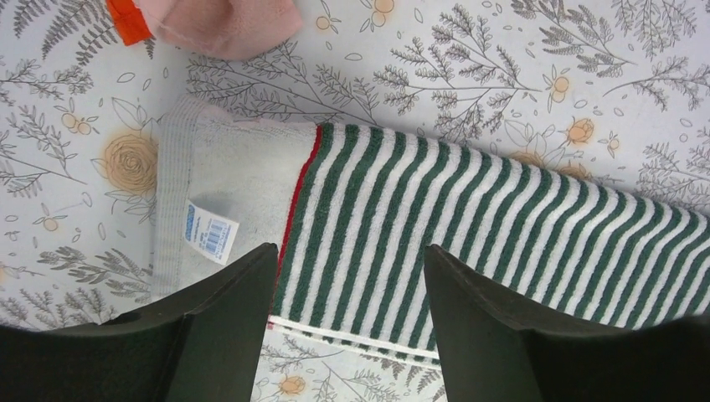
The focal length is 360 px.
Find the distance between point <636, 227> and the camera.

Approx. 11.0 inches.

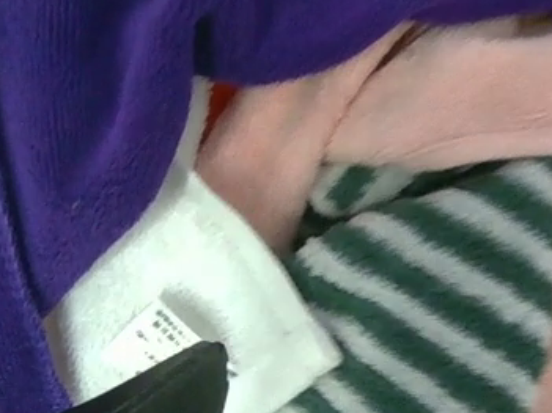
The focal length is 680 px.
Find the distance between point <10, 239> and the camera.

Approx. 6.5 inches.

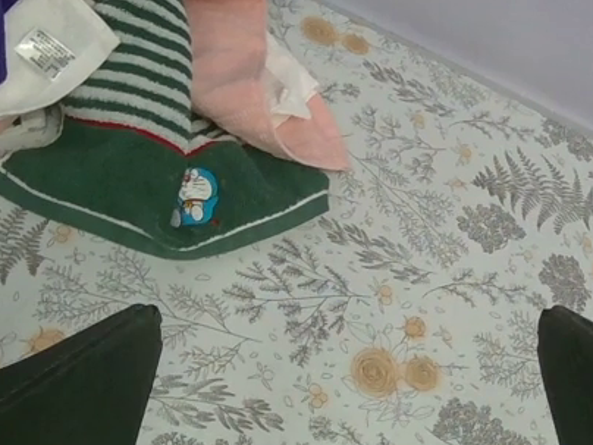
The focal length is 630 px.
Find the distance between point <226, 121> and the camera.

Approx. 19.8 inches.

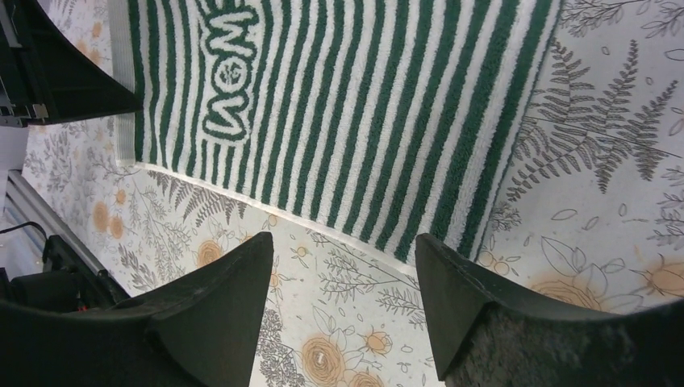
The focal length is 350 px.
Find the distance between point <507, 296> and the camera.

Approx. 3.1 inches.

